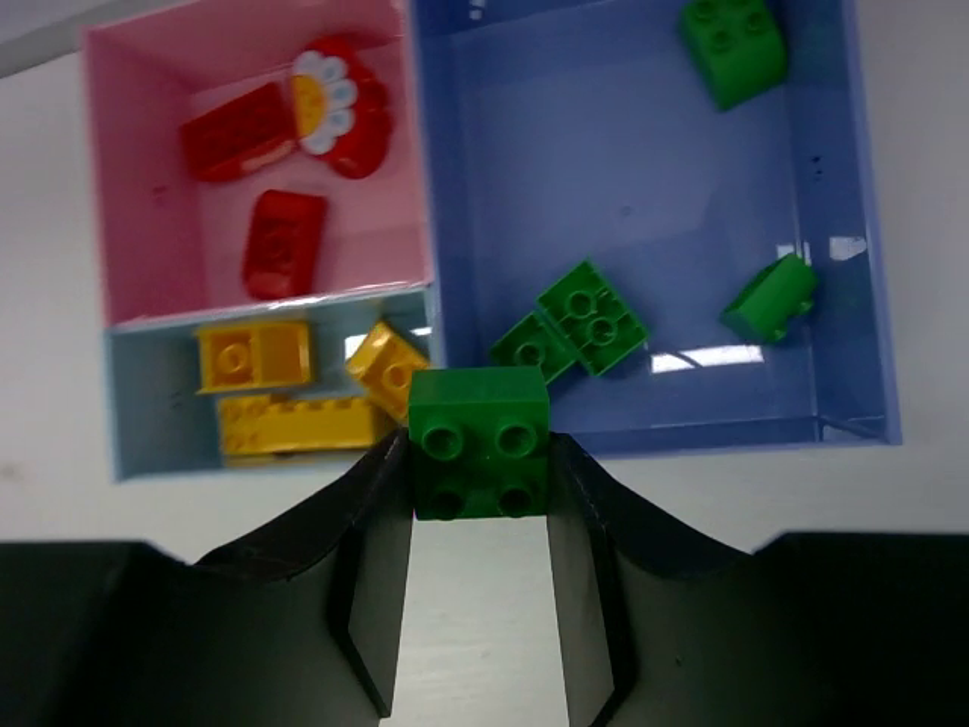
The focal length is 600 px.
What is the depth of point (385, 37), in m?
0.32
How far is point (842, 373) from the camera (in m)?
0.24
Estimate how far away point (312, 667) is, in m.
0.06
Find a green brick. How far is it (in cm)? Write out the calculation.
Position in the image: (583, 306)
Opposite edges: (560, 279), (623, 358)
Size in the image = √((623 − 560)² + (358 − 279)²) = 101 px
Real size ≈ 4.7 cm
Distance from the camera = focal length × real size / size in the image = 600 × 4.7 / 101 = 27.9 cm
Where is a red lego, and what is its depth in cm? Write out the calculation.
Position in the image: (288, 218)
Opposite edges: (249, 240), (317, 253)
Size in the image = √((317 − 249)² + (253 − 240)²) = 69 px
Real size ≈ 3.6 cm
Distance from the camera = focal length × real size / size in the image = 600 × 3.6 / 69 = 31.3 cm
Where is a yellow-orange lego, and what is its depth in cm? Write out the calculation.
Position in the image: (385, 362)
Opposite edges: (370, 395), (411, 347)
Size in the image = √((411 − 370)² + (395 − 347)²) = 63 px
Real size ≈ 3.2 cm
Distance from the camera = focal length × real size / size in the image = 600 × 3.2 / 63 = 30.5 cm
